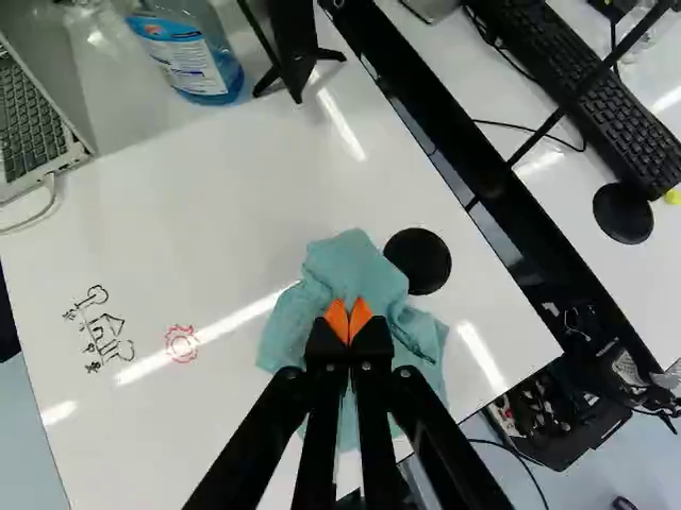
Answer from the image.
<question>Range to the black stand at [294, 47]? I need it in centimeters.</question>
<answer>About 28.8 cm.</answer>
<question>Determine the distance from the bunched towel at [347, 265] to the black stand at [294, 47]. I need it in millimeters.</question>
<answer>About 272 mm.</answer>
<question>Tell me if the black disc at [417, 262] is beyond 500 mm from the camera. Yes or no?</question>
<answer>No.</answer>
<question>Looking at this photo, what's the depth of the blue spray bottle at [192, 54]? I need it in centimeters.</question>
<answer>About 30.6 cm.</answer>
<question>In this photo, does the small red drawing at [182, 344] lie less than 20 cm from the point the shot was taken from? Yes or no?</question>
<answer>No.</answer>
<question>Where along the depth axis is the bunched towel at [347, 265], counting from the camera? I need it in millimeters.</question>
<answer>About 201 mm.</answer>
